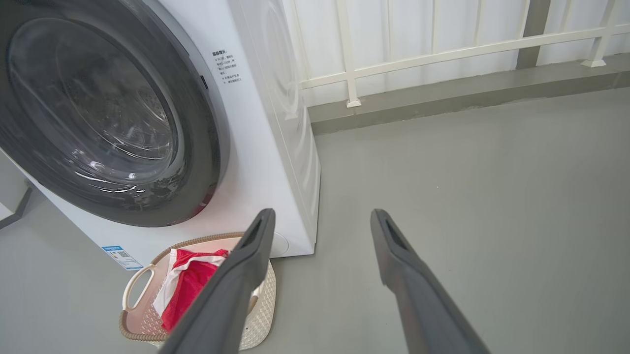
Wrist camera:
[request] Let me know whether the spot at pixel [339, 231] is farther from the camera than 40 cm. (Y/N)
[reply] Y
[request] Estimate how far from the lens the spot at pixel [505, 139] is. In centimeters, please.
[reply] 88.4 cm
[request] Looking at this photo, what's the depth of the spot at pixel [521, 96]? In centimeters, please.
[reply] 107.2 cm
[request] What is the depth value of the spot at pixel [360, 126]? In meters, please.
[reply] 1.223 m
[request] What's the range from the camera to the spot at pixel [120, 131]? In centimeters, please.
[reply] 49.0 cm
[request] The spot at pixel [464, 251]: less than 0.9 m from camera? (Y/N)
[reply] Y
